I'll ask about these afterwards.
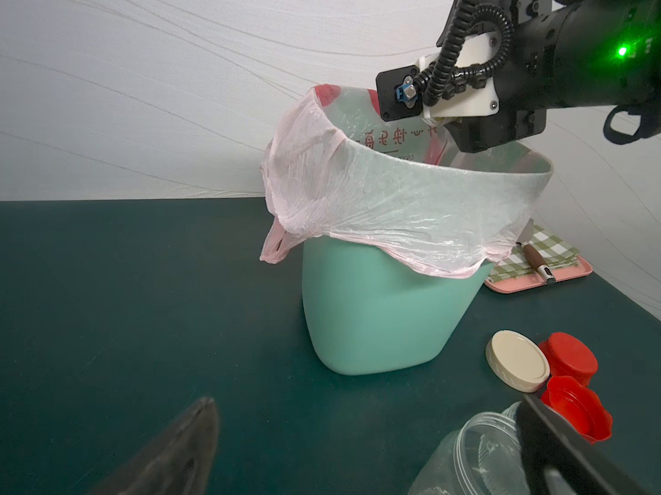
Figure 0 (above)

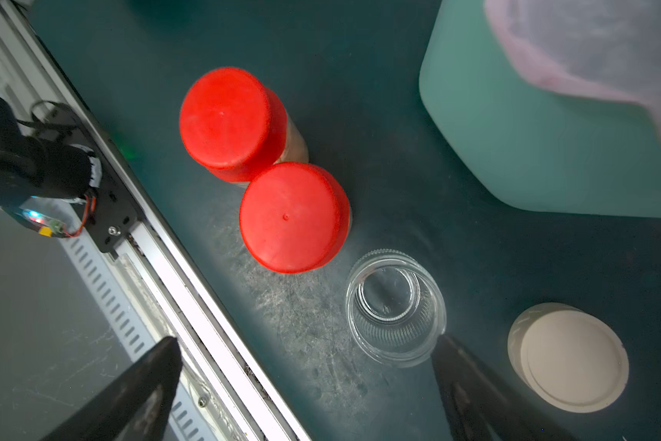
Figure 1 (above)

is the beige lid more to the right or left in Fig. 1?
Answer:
right
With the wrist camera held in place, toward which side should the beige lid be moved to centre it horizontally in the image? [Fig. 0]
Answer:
left
